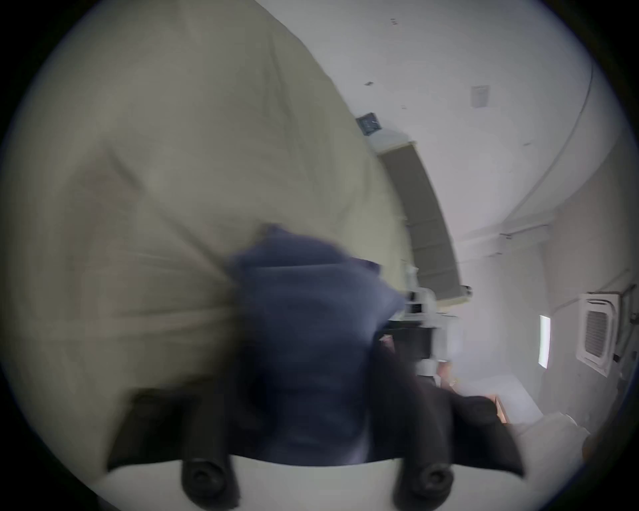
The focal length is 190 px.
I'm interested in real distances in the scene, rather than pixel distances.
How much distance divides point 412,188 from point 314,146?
44.82 inches

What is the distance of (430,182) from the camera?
1067mm

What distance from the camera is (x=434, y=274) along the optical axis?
985 mm

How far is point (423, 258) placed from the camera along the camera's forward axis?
1.030m

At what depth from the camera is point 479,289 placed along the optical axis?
2472 mm

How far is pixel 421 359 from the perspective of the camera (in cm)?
15.8

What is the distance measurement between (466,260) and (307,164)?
139.95 inches

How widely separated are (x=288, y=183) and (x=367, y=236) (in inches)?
8.83

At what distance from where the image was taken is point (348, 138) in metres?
0.427

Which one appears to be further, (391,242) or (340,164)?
(391,242)

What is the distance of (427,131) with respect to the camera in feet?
3.599

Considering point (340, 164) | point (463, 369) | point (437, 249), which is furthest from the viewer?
point (463, 369)

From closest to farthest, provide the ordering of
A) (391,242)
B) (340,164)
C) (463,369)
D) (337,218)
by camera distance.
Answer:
(337,218)
(340,164)
(391,242)
(463,369)

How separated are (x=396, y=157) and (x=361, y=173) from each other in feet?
3.396

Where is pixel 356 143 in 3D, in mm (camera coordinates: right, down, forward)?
(112, -350, 513)

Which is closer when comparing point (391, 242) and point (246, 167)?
point (246, 167)

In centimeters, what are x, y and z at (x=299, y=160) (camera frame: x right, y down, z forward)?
(-2.1, -9.7, 17.5)

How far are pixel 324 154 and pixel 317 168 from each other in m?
0.052

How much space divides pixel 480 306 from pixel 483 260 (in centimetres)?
80.4

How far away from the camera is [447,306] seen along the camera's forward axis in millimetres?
932

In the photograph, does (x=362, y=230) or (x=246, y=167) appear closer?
(x=246, y=167)

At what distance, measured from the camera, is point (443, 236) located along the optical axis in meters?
0.989

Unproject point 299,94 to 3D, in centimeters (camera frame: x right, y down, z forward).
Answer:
(-3.1, -24.9, 22.0)
